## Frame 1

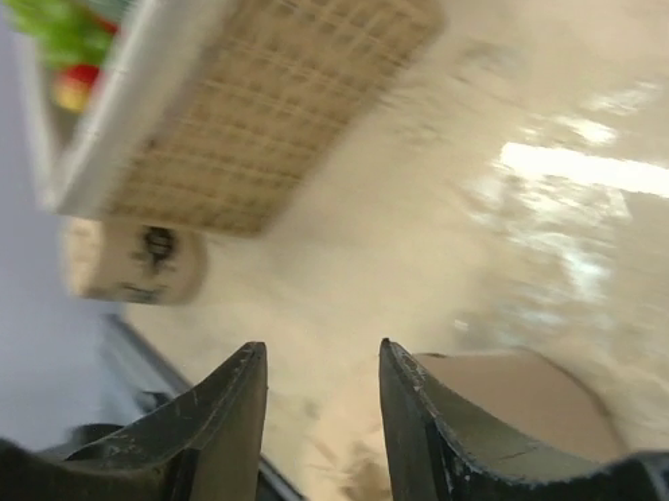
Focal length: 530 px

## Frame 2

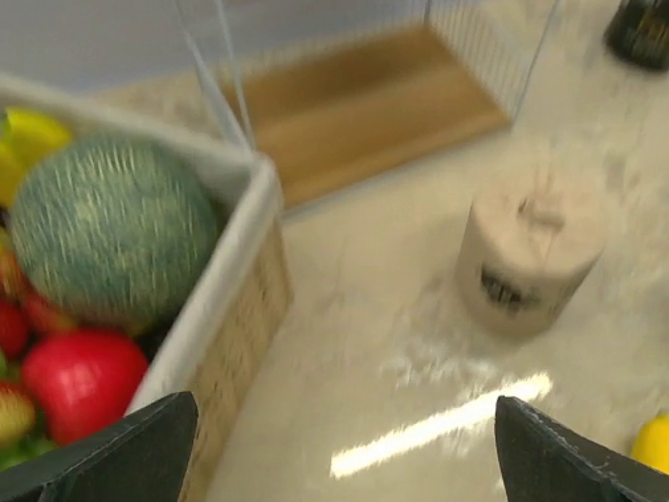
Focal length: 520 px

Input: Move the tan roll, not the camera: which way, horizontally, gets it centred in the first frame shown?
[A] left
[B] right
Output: B
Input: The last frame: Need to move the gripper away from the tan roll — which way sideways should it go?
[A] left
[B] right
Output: A
